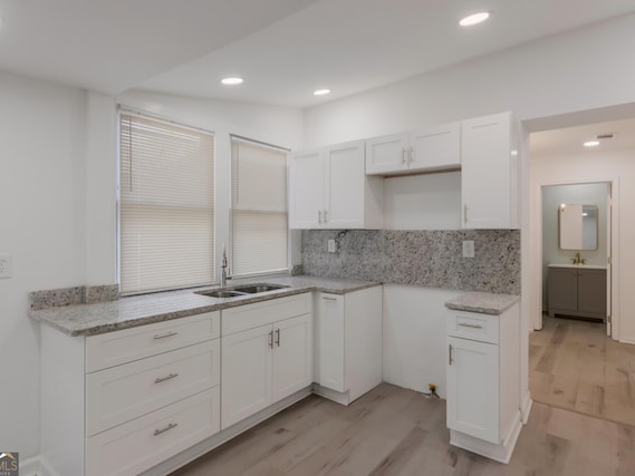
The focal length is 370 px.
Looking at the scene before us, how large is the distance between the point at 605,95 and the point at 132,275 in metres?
3.30

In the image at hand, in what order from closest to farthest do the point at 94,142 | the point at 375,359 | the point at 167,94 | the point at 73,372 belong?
the point at 73,372, the point at 94,142, the point at 167,94, the point at 375,359

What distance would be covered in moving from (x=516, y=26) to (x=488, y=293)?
5.86 ft

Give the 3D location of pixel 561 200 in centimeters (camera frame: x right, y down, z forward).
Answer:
(412, -64, 647)

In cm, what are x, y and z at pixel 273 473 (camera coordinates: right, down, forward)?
(-25, 135, 213)

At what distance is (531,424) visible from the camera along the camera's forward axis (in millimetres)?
2737

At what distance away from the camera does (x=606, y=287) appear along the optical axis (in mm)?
5600

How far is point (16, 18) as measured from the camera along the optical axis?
1.46 m

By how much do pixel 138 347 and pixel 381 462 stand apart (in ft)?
5.12

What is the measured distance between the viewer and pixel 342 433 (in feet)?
8.44

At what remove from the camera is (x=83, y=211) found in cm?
230

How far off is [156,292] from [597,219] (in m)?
6.70

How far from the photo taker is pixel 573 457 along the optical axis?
2321 mm

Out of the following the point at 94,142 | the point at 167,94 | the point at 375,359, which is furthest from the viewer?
the point at 375,359

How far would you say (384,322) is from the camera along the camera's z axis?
11.2 ft

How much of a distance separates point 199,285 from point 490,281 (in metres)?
2.27

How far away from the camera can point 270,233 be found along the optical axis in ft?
12.1

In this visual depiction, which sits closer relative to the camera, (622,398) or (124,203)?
(124,203)

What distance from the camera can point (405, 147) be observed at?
9.77 ft

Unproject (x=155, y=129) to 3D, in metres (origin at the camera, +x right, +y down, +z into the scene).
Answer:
(-1.19, -0.80, 2.71)

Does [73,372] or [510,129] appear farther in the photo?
[510,129]

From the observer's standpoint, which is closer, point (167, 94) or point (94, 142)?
point (94, 142)

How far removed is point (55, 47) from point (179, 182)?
4.08ft
